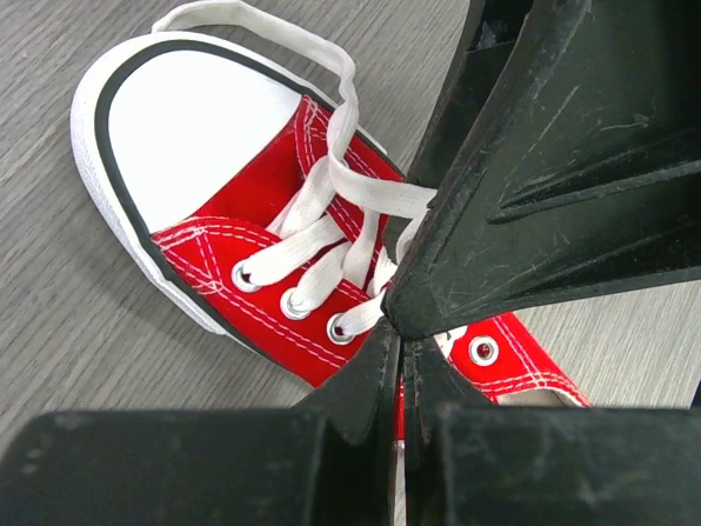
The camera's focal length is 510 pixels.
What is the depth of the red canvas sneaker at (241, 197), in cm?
15.8
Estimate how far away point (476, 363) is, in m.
0.170
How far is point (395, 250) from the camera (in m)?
0.156
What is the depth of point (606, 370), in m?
0.271
